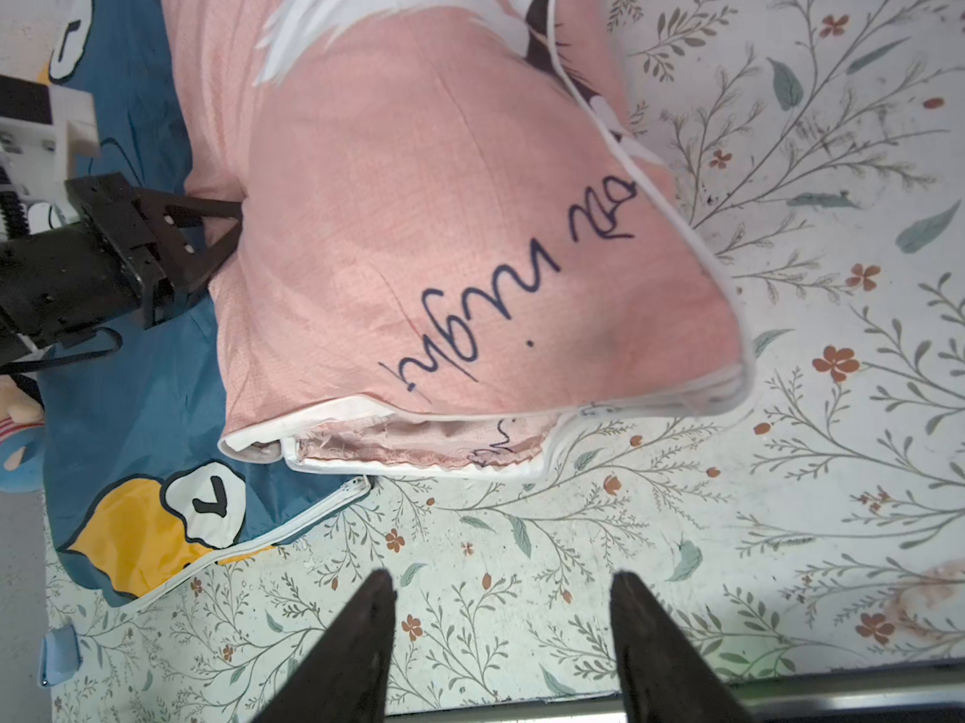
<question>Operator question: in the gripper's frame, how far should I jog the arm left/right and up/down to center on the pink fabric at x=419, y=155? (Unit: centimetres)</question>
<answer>left: 3.2 and up: 8.4</answer>
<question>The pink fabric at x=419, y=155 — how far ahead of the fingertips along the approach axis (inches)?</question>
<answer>4.1</answer>
